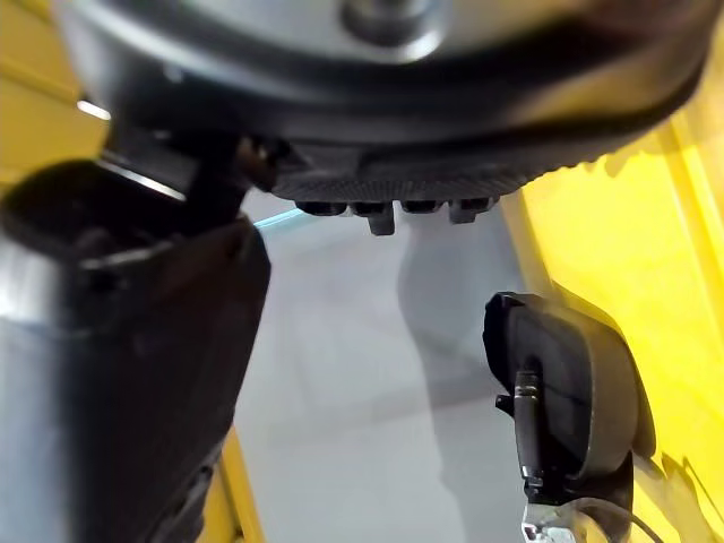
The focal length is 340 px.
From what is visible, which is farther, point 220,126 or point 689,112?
point 689,112

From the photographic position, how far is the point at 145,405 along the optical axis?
2.41 inches

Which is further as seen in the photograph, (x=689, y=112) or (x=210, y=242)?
(x=689, y=112)

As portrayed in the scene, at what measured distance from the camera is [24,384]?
0.051 metres

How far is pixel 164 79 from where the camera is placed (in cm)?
4.8

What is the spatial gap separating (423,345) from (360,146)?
85.1 centimetres

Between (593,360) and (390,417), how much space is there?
692 millimetres

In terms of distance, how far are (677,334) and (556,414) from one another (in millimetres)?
124

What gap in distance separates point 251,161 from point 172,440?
0.191ft

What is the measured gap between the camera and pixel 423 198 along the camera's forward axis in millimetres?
80

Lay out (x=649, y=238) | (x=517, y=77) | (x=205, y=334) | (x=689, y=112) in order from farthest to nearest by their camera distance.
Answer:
(x=649, y=238)
(x=689, y=112)
(x=205, y=334)
(x=517, y=77)

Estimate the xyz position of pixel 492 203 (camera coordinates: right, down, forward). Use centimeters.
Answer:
(3.5, -2.1, 9.7)

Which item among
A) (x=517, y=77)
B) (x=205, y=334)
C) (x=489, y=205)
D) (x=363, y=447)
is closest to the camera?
(x=517, y=77)

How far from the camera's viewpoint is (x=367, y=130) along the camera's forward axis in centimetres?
5.4

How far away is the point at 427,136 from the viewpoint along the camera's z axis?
0.183ft

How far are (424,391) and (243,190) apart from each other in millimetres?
873

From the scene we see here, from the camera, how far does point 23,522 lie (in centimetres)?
5.5

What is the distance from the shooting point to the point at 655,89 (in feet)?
0.169

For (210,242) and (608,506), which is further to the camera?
(608,506)

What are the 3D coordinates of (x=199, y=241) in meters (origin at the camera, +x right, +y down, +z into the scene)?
(-0.031, -0.006, 0.061)

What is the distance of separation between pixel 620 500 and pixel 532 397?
0.091 meters

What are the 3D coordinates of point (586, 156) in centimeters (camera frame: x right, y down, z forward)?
(4.1, -2.2, 6.4)

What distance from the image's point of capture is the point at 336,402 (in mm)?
881
